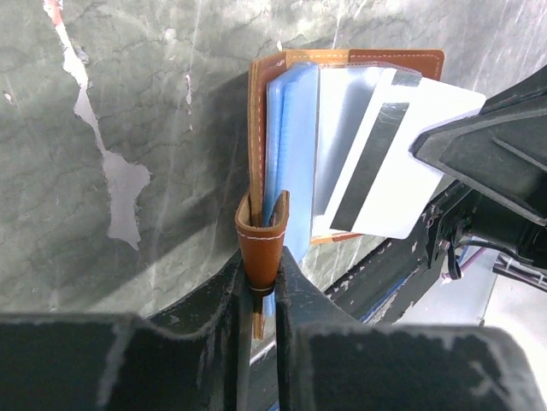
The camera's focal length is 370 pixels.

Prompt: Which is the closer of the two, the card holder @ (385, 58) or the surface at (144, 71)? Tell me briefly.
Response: The surface at (144, 71).

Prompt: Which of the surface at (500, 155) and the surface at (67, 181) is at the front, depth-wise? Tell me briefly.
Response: The surface at (67, 181), I think.

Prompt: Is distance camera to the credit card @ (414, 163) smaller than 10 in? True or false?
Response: True.

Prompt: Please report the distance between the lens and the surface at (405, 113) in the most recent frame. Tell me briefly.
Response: Close to 6.4 in.

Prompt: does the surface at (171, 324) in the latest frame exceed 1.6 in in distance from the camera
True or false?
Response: True.

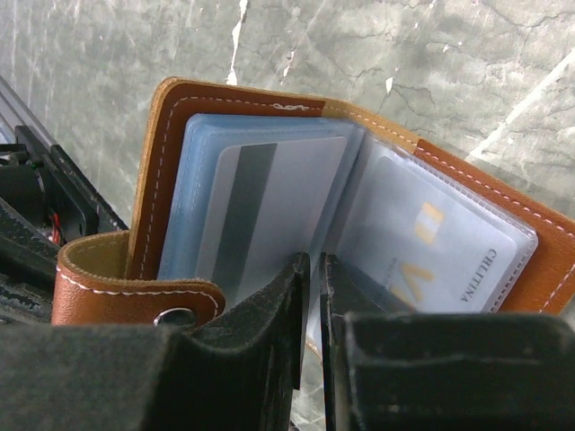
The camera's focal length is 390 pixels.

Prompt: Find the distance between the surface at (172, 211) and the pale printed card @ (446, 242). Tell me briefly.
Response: Roughly 2.9 in in a straight line.

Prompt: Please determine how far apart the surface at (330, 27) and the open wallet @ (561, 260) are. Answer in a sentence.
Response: It's about 4.2 in.

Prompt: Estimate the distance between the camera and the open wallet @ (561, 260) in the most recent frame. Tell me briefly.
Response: Around 3.5 in.

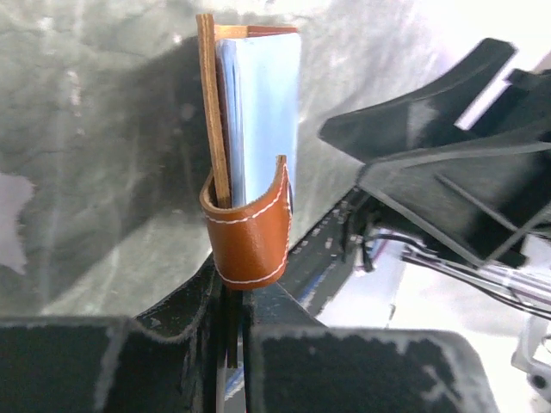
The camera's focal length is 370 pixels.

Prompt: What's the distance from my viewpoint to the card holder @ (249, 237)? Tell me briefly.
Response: Roughly 3.4 in from the viewpoint.

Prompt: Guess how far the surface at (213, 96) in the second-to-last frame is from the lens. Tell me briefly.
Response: 4.0 in or so.

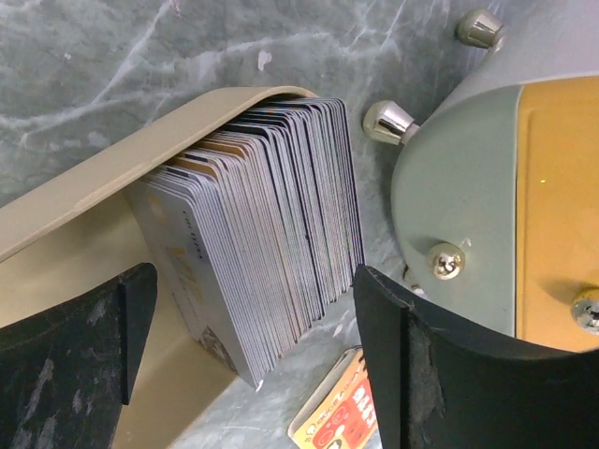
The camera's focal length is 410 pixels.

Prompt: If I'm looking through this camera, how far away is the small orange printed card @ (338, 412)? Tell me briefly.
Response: Approximately 12.1 in.

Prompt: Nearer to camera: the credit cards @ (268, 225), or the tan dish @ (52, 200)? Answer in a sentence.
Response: Pretty sure it's the tan dish.

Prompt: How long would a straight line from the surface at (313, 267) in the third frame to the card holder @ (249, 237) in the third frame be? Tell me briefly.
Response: About 10.7 in.

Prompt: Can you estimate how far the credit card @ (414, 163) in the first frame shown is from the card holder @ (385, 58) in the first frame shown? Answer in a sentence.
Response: I'd say 2.0 in.

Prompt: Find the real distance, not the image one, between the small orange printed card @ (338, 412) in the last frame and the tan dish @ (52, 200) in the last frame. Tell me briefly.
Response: Approximately 10.3 in.

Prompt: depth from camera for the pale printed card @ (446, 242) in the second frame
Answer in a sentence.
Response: Its depth is about 4.0 in.

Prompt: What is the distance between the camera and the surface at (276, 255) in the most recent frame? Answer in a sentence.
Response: The surface at (276, 255) in the most recent frame sits about 5.7 in away.

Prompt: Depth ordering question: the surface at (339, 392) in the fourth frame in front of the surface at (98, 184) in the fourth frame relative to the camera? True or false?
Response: False.

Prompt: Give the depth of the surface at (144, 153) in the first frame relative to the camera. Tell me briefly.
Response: Looks like 5.2 in.

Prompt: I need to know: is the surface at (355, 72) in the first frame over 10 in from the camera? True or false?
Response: False.

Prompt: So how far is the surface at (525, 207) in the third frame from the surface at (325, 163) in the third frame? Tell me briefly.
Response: Somewhere around 5.9 in.

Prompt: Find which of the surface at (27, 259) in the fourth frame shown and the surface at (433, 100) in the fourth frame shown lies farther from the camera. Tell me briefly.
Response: Probably the surface at (433, 100) in the fourth frame shown.

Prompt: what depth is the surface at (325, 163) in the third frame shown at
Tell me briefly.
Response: 12.0 in or so.

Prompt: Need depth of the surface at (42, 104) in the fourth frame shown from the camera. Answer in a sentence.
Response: The camera is 5.1 in from the surface at (42, 104) in the fourth frame shown.

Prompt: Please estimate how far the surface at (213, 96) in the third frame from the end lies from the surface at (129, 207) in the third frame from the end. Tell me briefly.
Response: roughly 8.3 in

